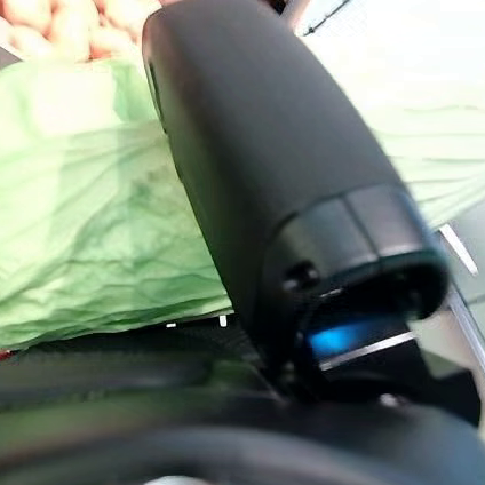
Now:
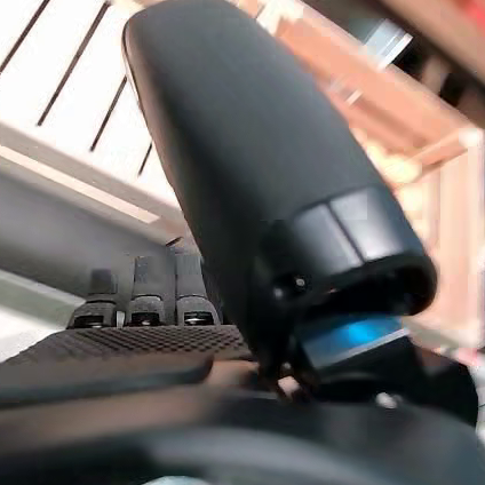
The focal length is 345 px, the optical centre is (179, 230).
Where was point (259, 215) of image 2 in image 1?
on the gripper
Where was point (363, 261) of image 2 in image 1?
on the gripper
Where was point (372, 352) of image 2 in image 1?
on the gripper
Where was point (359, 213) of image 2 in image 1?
moved
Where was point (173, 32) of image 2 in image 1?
moved
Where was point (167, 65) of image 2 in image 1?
on the gripper
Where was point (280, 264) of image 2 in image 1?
on the gripper
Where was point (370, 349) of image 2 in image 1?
on the gripper
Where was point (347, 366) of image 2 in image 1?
on the gripper
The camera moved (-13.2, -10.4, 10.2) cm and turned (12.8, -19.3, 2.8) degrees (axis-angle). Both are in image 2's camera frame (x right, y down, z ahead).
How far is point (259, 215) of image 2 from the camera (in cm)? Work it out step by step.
In image 1: it moves with the camera, so can't triangulate
Depth by eye ≈ 5.8 cm
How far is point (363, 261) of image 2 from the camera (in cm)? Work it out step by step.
In image 1: it moves with the camera, so can't triangulate
Depth by eye ≈ 5.0 cm
